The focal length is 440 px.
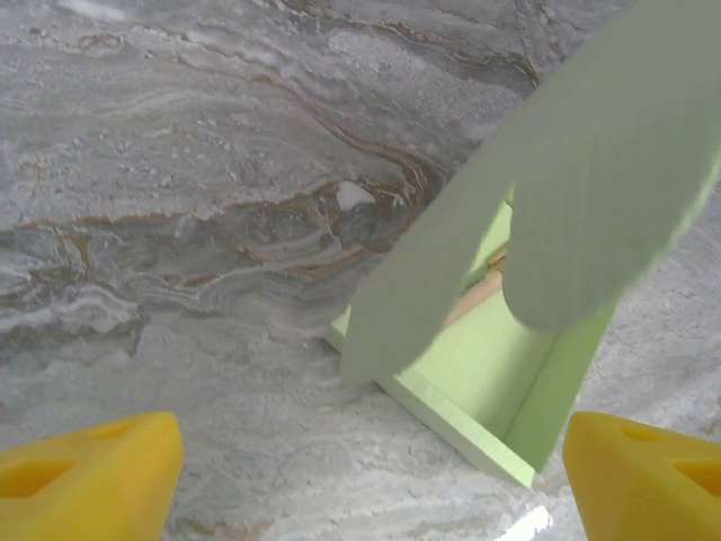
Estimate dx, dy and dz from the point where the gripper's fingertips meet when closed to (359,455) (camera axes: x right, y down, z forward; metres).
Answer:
(-0.004, 0.046, 0.102)

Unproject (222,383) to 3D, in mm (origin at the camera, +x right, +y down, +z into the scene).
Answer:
(-62, 48, 190)

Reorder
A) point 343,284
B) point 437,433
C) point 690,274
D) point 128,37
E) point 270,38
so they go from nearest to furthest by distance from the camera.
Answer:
point 437,433 → point 343,284 → point 128,37 → point 270,38 → point 690,274

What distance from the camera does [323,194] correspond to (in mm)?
243

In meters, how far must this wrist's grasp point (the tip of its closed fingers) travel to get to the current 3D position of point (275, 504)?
0.11

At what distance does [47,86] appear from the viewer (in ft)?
0.72

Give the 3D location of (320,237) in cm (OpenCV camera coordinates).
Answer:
(-2.4, -1.8, 23.2)

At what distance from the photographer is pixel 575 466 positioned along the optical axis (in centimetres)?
8.9

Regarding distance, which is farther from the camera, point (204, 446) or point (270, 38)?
point (270, 38)

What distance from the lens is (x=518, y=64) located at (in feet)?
1.13

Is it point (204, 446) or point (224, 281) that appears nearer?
point (204, 446)

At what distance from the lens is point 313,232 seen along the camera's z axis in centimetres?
23.2

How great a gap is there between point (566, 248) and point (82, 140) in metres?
0.23

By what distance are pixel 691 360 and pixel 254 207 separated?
27.9cm

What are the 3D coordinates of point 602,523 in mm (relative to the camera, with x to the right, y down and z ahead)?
(43, 46, 80)

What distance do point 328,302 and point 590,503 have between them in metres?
0.15

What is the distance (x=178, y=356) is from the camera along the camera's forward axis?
0.620 ft

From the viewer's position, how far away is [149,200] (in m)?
0.21

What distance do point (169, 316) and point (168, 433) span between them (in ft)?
0.38

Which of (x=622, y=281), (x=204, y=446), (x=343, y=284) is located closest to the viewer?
(x=622, y=281)

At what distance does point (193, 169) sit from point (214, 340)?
0.298 feet

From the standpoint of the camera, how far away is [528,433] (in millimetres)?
200

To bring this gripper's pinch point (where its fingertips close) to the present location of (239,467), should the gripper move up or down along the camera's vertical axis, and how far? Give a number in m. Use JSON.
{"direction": "down", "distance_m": 0.045}

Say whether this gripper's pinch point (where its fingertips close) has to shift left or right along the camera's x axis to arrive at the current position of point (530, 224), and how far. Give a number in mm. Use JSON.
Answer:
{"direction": "right", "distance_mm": 27}

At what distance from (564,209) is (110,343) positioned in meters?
0.18

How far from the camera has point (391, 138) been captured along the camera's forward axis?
274 millimetres

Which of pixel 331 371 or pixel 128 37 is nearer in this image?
pixel 331 371
